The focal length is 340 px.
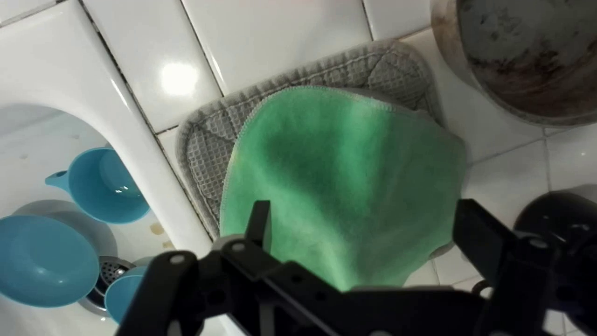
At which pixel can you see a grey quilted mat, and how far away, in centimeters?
(210, 151), 24.0 centimeters

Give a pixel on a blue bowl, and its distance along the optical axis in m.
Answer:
(47,261), 0.457 m

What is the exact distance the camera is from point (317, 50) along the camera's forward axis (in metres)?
0.233

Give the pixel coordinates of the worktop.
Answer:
[279, 37]

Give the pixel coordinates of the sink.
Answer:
[125,136]

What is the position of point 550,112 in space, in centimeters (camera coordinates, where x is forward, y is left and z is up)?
(21.3, -15.5, 3.6)

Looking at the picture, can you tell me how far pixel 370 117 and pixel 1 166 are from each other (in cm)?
47.6

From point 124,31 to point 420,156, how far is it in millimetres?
205

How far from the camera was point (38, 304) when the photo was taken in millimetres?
459

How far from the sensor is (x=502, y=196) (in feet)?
0.933

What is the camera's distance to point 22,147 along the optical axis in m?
0.421

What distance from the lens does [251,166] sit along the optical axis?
217 millimetres

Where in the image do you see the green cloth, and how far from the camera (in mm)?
(303, 187), 210 mm

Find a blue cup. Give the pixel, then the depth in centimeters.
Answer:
(109,187), 41.9 centimeters

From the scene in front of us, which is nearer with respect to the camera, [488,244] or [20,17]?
[488,244]

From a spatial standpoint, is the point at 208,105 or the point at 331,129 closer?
the point at 331,129

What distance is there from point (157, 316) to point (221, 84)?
180mm

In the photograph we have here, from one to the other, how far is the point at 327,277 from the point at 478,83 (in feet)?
0.518

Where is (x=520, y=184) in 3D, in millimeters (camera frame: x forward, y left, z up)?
(282, -181, -12)

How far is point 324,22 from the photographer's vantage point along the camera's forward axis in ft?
0.747

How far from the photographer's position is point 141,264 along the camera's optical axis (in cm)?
49.8

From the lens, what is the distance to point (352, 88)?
0.233 m
